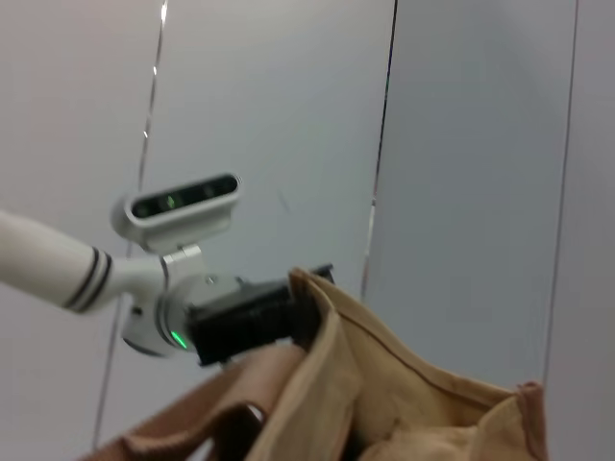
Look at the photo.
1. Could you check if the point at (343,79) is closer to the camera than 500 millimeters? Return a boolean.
False
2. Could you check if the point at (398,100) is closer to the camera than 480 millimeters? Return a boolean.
False
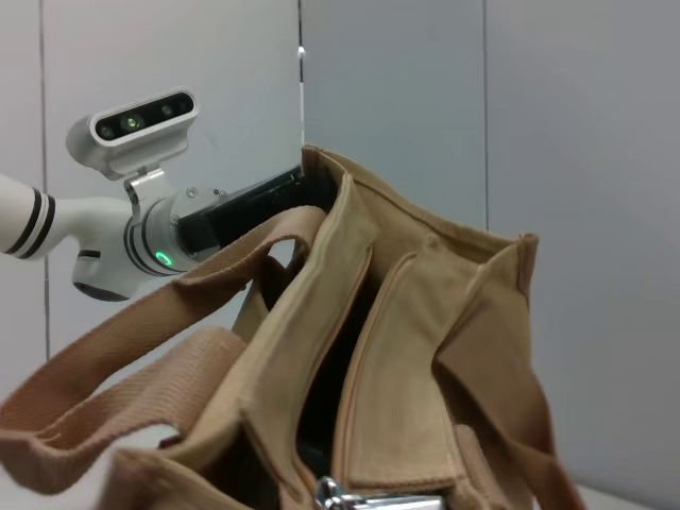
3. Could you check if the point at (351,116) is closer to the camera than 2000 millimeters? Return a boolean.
True
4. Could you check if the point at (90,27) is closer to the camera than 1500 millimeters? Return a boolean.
True
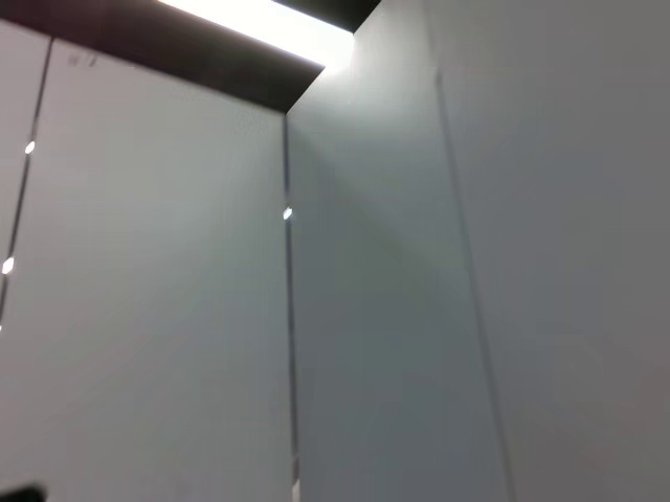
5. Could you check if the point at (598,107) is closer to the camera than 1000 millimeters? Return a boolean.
True
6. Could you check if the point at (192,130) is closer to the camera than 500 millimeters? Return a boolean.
False
